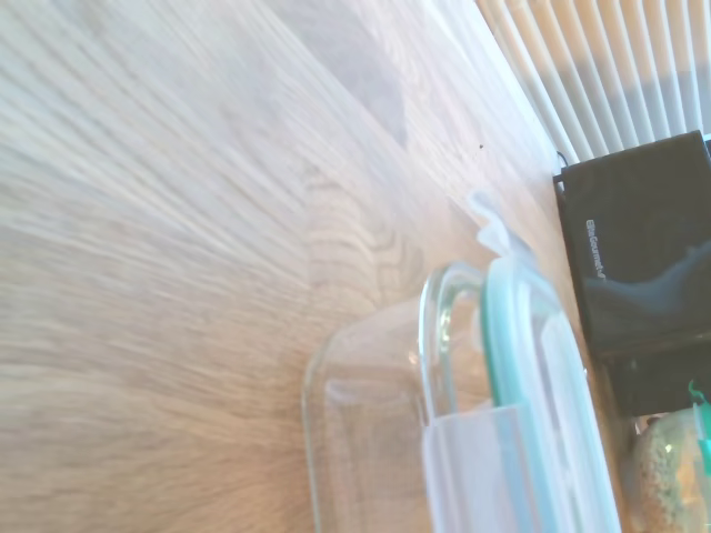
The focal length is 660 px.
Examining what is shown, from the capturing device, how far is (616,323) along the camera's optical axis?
2.249ft

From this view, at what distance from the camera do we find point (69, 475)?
12.4 centimetres

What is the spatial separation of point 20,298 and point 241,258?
0.233 feet

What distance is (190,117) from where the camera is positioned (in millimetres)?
183

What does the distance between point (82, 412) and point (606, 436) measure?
0.616 metres

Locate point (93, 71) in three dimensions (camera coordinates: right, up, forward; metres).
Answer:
(-0.062, 0.046, 0.155)

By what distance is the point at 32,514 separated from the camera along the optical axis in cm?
11.6

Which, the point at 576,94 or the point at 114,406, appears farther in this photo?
the point at 576,94

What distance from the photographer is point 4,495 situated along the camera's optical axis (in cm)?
11.2

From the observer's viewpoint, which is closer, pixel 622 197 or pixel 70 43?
pixel 70 43

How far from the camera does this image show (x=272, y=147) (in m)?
0.219

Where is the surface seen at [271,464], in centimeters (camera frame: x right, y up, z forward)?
(-2.5, -5.2, 17.8)

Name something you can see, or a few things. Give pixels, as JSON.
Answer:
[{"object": "lid", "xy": [522, 365]}, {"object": "food container", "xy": [367, 432]}]

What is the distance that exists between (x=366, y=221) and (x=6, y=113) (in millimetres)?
157

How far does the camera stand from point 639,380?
738 millimetres

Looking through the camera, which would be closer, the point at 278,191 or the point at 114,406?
the point at 114,406

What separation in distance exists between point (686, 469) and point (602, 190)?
0.296 meters

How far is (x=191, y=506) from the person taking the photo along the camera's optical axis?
0.149 metres
